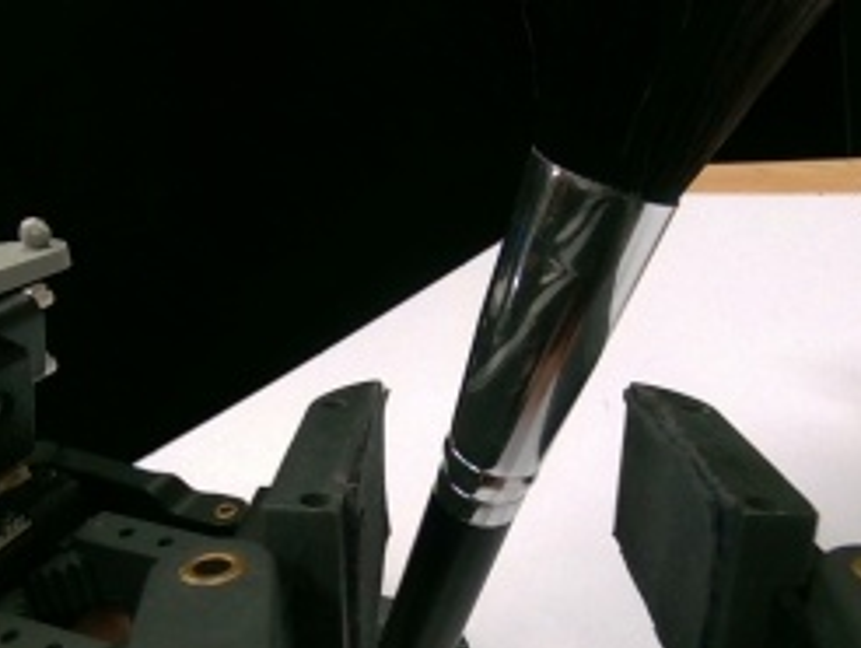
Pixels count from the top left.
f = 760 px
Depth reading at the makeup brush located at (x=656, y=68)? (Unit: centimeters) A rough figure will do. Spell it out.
Six centimetres
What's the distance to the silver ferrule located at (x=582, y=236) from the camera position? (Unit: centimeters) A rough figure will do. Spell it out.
Eight centimetres
